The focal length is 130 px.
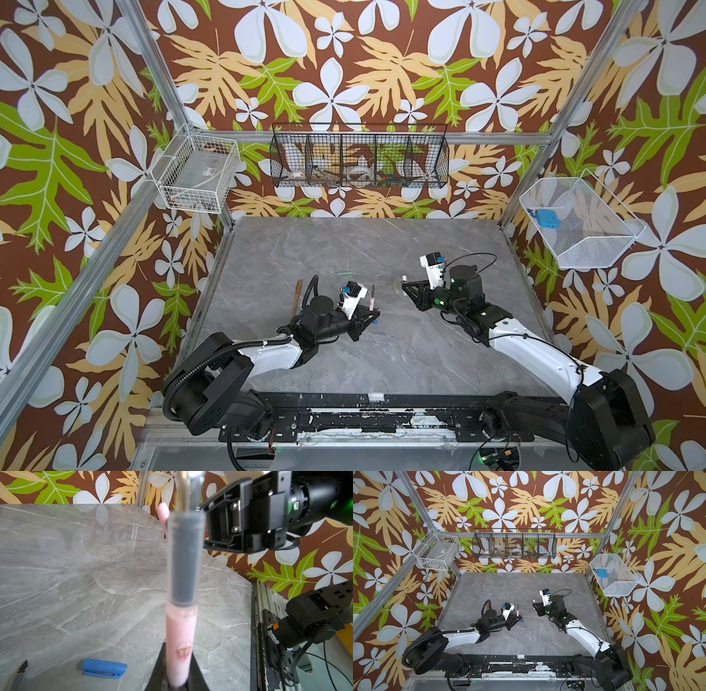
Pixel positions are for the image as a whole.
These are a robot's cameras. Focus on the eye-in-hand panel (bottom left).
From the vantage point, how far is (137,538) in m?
0.454

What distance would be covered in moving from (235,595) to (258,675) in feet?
0.759

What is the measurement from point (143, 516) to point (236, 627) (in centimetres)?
59.2

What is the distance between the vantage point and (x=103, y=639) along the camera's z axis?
20.9 centimetres

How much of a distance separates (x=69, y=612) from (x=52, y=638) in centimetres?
4.2

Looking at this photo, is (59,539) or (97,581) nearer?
(97,581)

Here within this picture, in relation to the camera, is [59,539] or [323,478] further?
[59,539]

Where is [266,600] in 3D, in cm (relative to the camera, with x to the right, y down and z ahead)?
(36.0, 7.5, 51.1)

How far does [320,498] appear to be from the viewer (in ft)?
0.464

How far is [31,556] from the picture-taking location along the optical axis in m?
0.255

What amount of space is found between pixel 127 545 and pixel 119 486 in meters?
0.354

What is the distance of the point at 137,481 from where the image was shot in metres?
0.635

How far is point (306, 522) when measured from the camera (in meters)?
0.156

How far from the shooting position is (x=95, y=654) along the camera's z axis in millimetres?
193

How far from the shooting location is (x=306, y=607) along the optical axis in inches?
11.26

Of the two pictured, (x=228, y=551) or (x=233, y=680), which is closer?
(x=228, y=551)

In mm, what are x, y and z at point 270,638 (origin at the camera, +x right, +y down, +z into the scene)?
(257, 147, 353)

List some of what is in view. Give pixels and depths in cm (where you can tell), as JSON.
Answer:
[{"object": "pale pink pen", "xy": [179, 643]}, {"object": "blue cap", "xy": [103, 667], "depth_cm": 17.7}]
